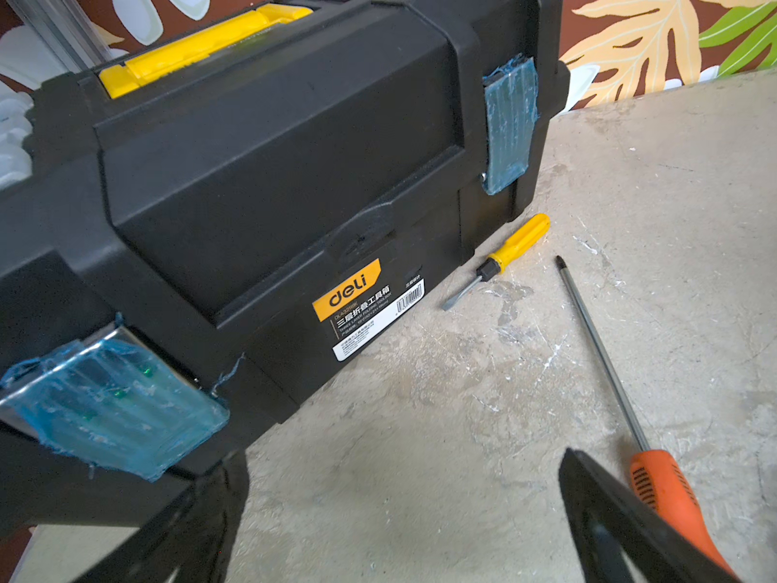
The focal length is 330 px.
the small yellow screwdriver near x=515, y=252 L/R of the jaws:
Right.
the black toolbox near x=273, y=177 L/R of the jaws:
Left.
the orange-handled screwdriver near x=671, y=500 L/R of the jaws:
Right.
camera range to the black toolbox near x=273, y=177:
139 millimetres.
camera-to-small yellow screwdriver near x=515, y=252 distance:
277 millimetres.
